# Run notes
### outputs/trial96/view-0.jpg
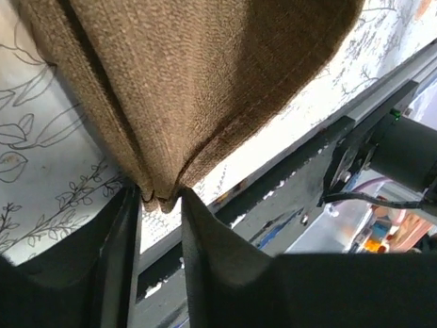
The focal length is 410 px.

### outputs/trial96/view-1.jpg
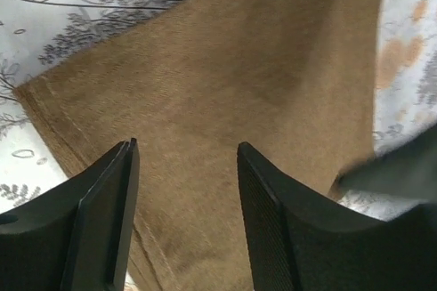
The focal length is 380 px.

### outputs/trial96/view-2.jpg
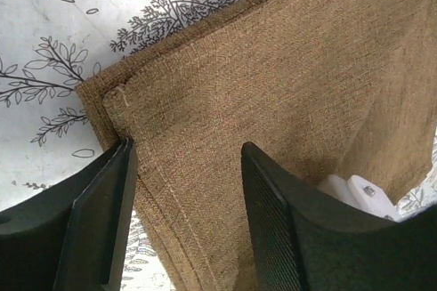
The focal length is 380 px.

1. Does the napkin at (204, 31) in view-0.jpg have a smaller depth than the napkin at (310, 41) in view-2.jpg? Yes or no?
yes
